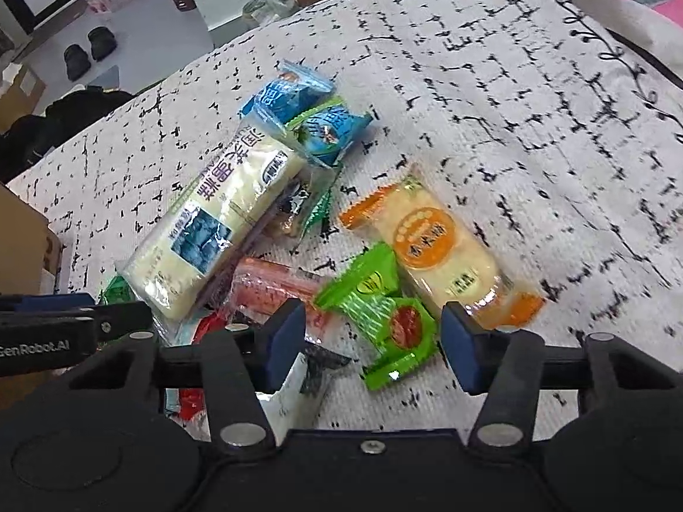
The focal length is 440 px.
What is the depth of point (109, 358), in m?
0.075
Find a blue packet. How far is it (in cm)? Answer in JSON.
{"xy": [297, 88], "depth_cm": 28.7}
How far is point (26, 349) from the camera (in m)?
0.117
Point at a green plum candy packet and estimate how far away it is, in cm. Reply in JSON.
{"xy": [391, 321], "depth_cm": 18.9}
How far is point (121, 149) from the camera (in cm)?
35.4
